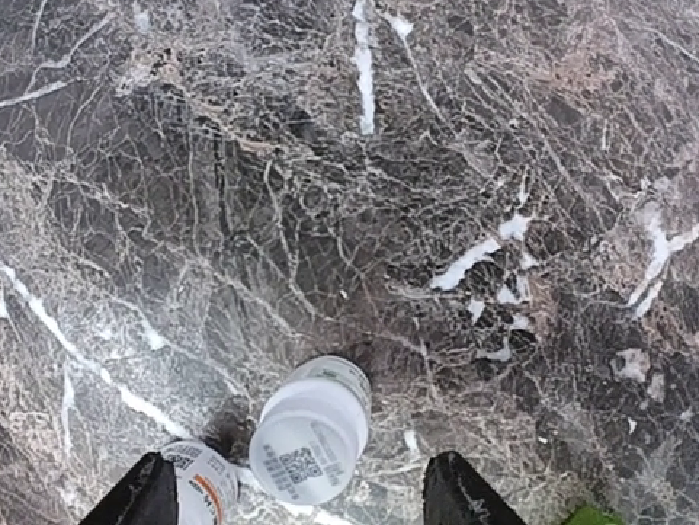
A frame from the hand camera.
The Euclidean distance from the gripper fingertips to the white bottle near (310, 437) is 14 mm.
